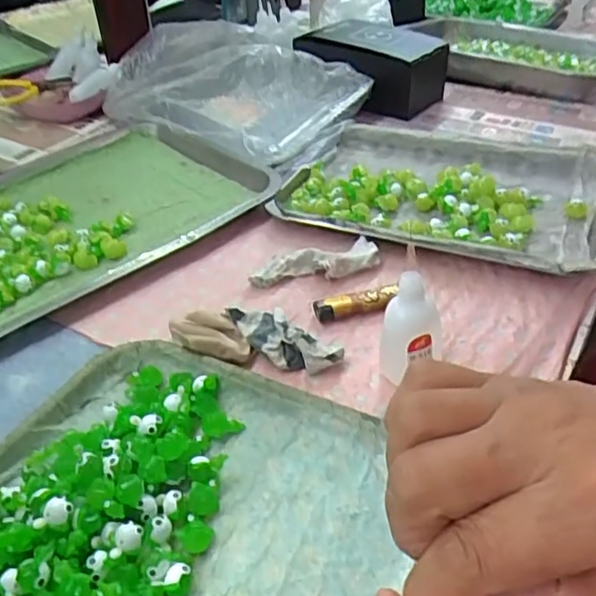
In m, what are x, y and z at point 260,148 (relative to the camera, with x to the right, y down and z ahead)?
(-0.040, -0.161, 0.648)

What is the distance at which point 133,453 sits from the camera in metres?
0.355

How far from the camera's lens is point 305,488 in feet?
1.161

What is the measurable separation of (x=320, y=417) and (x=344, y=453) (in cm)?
2.7

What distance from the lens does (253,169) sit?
619mm

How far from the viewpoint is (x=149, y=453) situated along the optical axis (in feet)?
1.159

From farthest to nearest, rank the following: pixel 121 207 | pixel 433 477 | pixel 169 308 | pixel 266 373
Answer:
pixel 121 207, pixel 169 308, pixel 266 373, pixel 433 477

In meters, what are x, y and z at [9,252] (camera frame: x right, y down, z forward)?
(-0.263, -0.042, 0.551)

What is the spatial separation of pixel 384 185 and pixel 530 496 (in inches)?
17.12

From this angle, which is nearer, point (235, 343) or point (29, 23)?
point (235, 343)

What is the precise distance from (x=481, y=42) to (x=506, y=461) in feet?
2.919

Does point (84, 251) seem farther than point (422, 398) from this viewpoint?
Yes

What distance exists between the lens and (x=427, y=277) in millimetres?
509

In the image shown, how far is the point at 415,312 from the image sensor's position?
0.391 m

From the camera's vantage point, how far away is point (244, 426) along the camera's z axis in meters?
0.389

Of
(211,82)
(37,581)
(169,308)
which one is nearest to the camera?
(37,581)

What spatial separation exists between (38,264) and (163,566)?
312 mm

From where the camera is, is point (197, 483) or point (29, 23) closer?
point (197, 483)

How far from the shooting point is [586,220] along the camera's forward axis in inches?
21.11

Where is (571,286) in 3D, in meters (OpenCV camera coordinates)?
(0.223, -0.010, 0.492)

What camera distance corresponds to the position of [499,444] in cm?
19.5

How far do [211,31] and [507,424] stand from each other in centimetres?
69.9

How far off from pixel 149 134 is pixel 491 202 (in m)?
0.404
